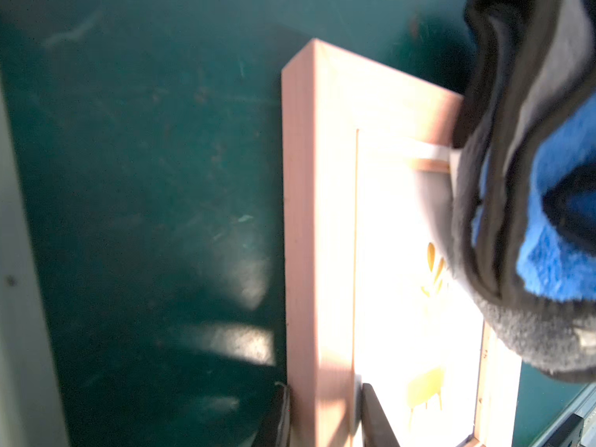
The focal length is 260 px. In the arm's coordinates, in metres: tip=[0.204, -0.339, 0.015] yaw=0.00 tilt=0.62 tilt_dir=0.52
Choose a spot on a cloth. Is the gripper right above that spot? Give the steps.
Cloth: pixel (586, 213)
Spot straight below the gripper: (317, 367)
Offset right in the picture: about 0.088 m
Offset up in the picture: about 0.054 m
Picture right, in the arm's axes = (cos(yaw), sin(yaw)) = (cos(0.00), sin(0.00)) = (1.000, 0.000)
Picture up, in the arm's axes = (-sin(yaw), cos(yaw)) = (0.000, 1.000)
Move = offset right * picture right + offset up * picture up = 0.088 * (1.000, 0.000) + 0.054 * (0.000, 1.000) = (0.088, 0.054) m
Target = tip + move = (0.204, -0.339) + (0.088, 0.054) = (0.292, -0.285) m
Distance to move = sqrt(0.088^2 + 0.054^2) = 0.103 m
Lined up (within 0.02 m)? 0.103 >= 0.02, so no
